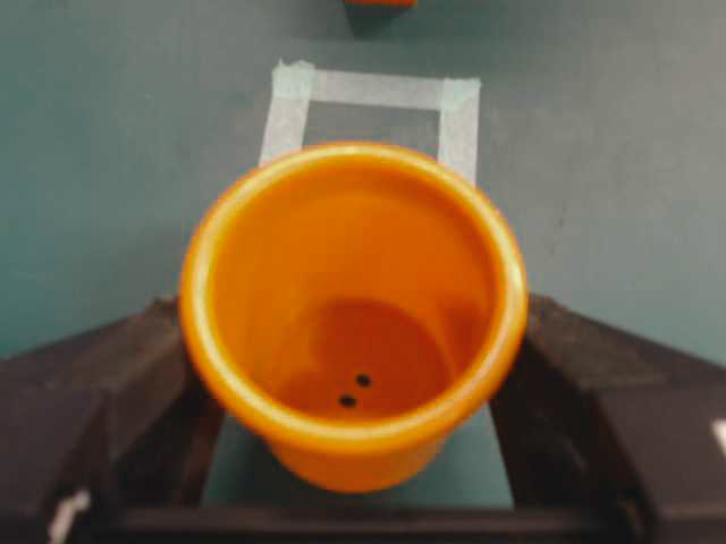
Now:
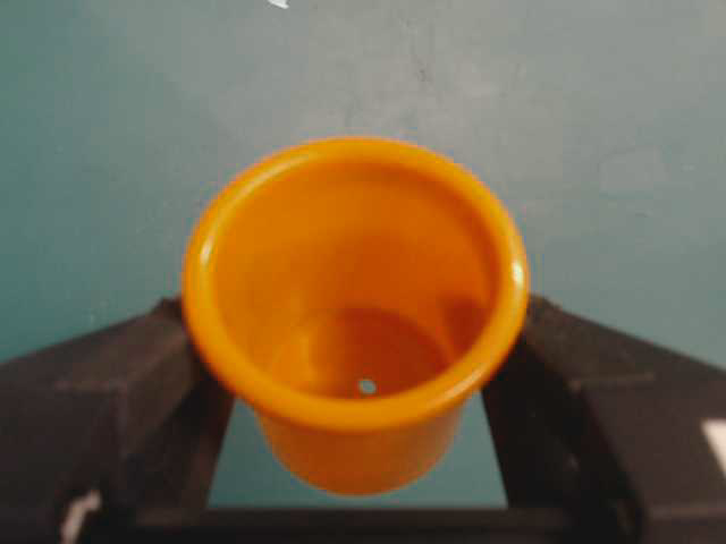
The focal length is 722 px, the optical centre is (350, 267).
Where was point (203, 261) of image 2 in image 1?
moved
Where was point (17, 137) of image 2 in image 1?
out of view
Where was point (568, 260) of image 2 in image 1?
out of view
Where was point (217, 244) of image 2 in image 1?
moved
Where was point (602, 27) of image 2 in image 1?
out of view
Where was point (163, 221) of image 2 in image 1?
out of view
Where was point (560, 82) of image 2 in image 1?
out of view
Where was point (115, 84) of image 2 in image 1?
out of view
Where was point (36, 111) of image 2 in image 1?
out of view
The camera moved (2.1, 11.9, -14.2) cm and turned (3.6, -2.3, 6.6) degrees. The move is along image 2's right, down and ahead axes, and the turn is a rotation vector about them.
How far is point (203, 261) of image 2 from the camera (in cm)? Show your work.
In image 1: it moved, so can't triangulate
Depth by eye ≈ 11.6 cm
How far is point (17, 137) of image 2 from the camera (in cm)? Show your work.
In image 1: out of view, so can't triangulate
Depth by eye ≈ 29.3 cm
